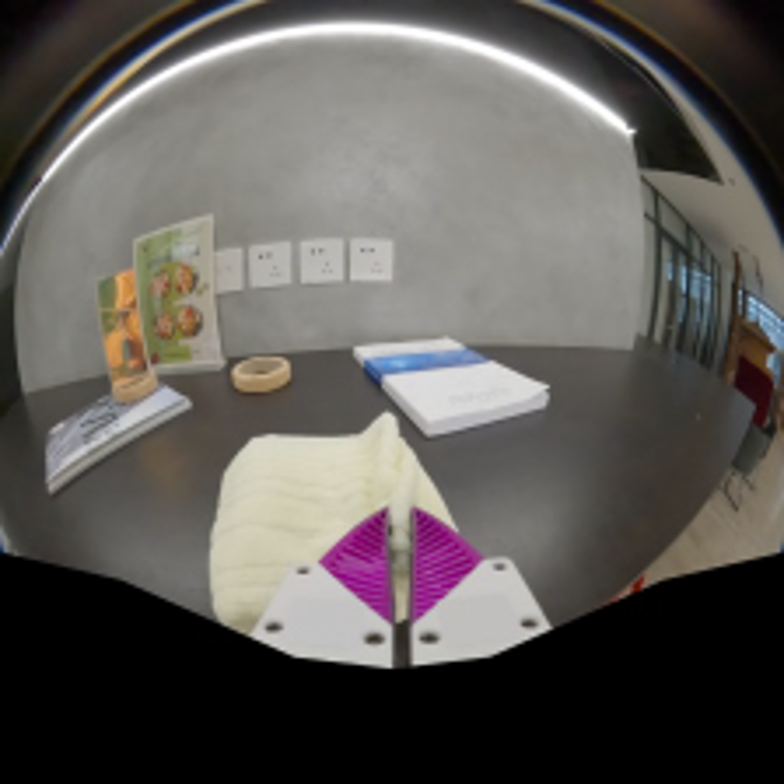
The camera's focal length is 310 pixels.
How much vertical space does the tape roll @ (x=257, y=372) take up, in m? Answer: 0.028 m
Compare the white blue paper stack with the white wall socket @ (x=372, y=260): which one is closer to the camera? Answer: The white blue paper stack
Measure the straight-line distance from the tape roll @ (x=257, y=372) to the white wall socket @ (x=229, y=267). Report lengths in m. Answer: 0.237 m
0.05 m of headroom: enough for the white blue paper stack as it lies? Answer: Yes
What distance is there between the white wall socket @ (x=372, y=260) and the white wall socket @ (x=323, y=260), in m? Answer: 0.099 m
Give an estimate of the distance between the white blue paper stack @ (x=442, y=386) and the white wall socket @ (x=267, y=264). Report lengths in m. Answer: 0.416 m
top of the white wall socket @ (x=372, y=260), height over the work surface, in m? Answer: 0.225 m
